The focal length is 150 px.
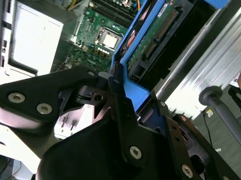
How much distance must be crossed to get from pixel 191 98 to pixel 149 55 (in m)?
0.490

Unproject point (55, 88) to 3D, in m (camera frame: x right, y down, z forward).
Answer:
(-0.035, -0.001, 0.080)

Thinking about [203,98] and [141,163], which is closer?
[141,163]

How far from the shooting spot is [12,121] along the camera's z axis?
0.061m

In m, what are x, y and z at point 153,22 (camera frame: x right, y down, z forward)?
(0.028, -0.059, 0.131)

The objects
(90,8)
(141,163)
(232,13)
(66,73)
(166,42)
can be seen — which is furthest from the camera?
(90,8)

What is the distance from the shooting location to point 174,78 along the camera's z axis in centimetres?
31.5

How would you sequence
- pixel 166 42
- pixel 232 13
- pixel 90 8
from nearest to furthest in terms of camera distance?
pixel 166 42
pixel 232 13
pixel 90 8

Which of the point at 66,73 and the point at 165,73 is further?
the point at 165,73

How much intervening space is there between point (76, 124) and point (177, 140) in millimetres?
572

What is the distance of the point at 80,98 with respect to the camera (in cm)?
10.5

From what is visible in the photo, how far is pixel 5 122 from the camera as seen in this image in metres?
0.062

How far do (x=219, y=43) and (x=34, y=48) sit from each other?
491 mm

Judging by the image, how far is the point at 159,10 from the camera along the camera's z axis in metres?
0.127

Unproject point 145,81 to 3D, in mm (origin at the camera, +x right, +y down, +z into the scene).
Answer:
(22, -8, 135)

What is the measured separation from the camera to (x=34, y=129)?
2.52 inches

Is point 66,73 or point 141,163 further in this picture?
point 66,73

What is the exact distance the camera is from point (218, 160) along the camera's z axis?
0.088 metres

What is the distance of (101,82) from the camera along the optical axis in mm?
116

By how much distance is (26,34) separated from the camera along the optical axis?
11.07 inches

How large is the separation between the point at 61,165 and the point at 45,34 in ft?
0.952

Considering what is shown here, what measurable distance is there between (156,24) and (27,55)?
0.927ft

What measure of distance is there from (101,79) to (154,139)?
0.060m
